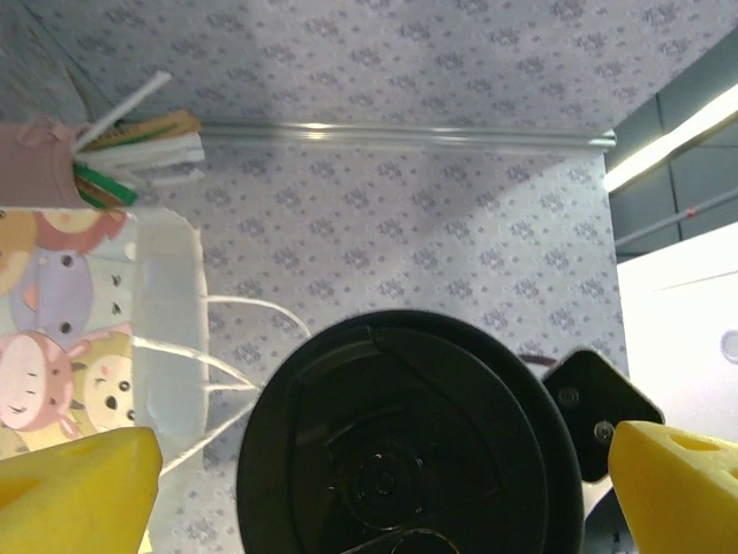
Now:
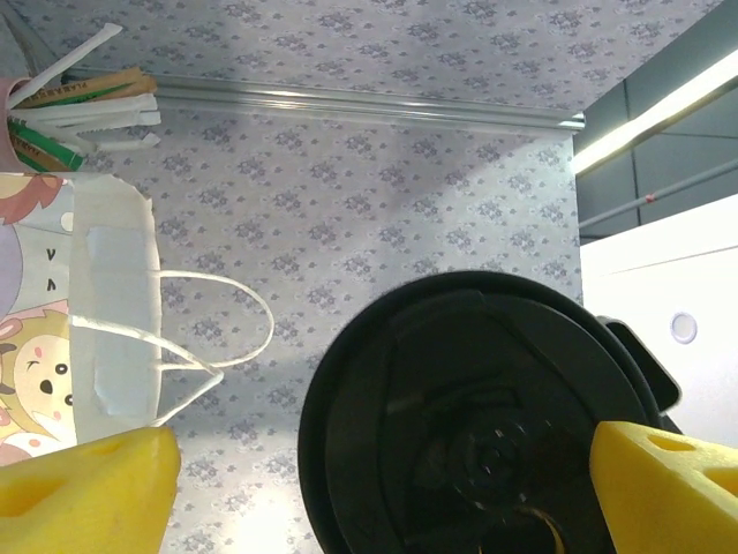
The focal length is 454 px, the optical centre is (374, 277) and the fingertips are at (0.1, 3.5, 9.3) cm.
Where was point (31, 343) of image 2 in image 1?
[99, 362]
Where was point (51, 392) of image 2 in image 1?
[115, 408]
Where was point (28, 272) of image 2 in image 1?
[96, 298]
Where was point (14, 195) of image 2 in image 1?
[85, 229]
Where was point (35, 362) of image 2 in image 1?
[101, 380]
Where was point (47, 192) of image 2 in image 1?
[113, 225]
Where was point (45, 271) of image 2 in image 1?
[111, 296]
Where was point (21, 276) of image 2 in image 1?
[90, 301]
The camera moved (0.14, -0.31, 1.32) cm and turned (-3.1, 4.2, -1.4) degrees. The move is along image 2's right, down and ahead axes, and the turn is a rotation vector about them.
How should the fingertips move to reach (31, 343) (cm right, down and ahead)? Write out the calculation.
In image 1: (99, 362)
Lens distortion: small, but the point shifts too little to triangulate reliably
Estimated depth ≈ 22.2 cm
Right of the camera ≈ -17.0 cm
Down from the camera ≈ 3.3 cm
From the fingertips = (right, down, depth) − fingertips = (-17.0, 3.3, 22.2) − (0.1, 3.5, 9.3) = (-17.1, -0.2, 12.9) cm
Between the fingers? no
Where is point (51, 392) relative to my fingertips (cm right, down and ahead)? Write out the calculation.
In image 1: (115, 408)
Lens distortion: small, but the point shifts too little to triangulate reliably
Estimated depth ≈ 22.6 cm
Right of the camera ≈ -16.3 cm
Down from the camera ≈ 5.8 cm
From the fingertips = (right, down, depth) − fingertips = (-16.3, 5.8, 22.6) − (0.1, 3.5, 9.3) = (-16.4, 2.3, 13.3) cm
Between the fingers? no
